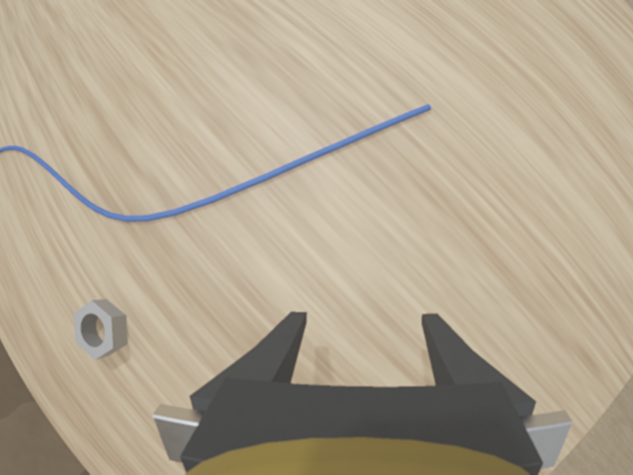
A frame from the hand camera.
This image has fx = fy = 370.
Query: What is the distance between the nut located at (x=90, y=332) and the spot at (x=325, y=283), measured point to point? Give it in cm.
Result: about 15.7 cm
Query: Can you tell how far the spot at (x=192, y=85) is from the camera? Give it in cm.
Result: about 22.5 cm
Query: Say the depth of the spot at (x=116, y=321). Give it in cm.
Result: about 20.1 cm
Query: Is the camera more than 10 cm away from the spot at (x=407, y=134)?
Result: yes
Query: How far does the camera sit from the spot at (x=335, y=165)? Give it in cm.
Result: about 21.0 cm
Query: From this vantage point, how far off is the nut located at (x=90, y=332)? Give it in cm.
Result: about 20.7 cm
